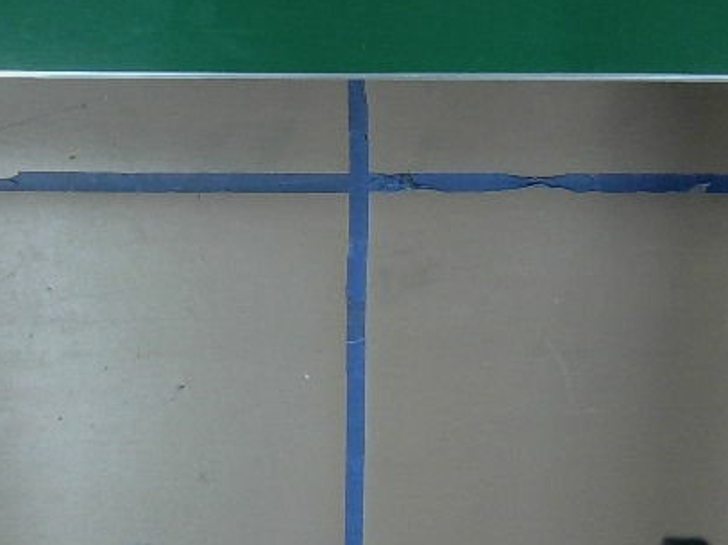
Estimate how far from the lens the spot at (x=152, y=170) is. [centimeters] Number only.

42.6

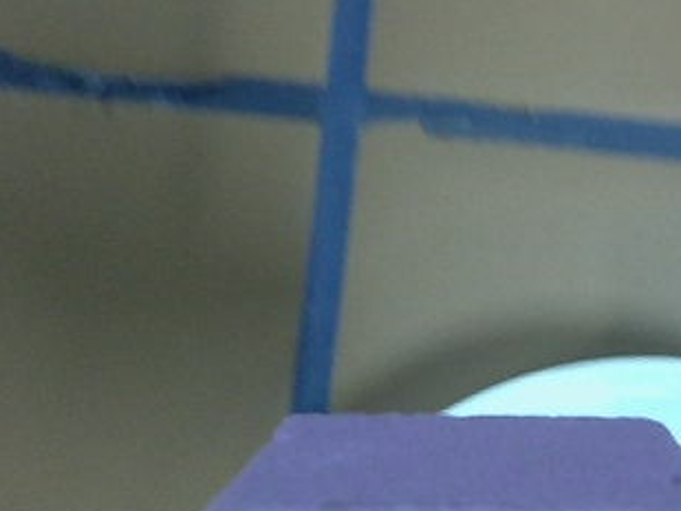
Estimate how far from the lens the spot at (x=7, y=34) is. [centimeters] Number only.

25.8

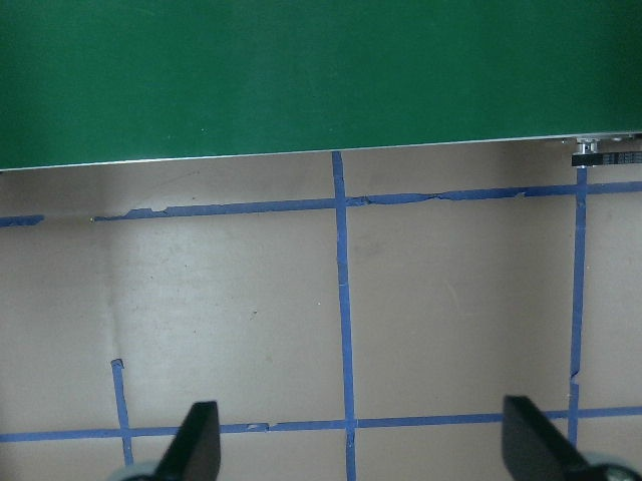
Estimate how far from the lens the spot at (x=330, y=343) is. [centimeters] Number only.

49.0

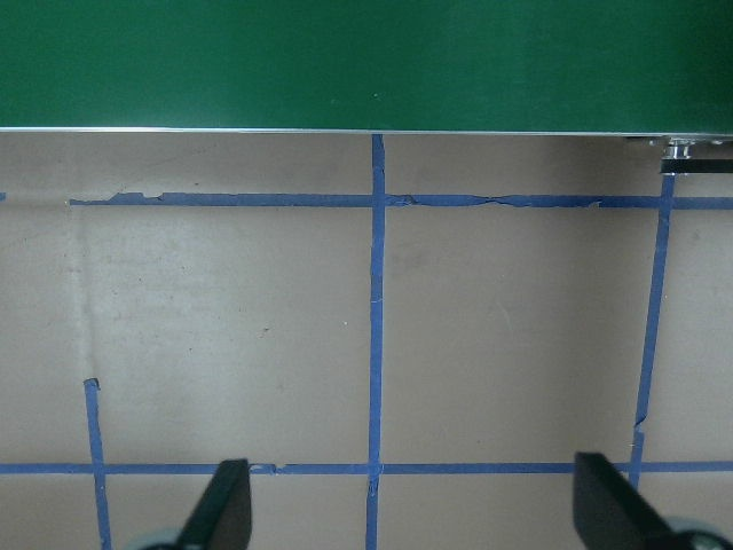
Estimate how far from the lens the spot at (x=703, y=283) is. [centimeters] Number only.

45.5

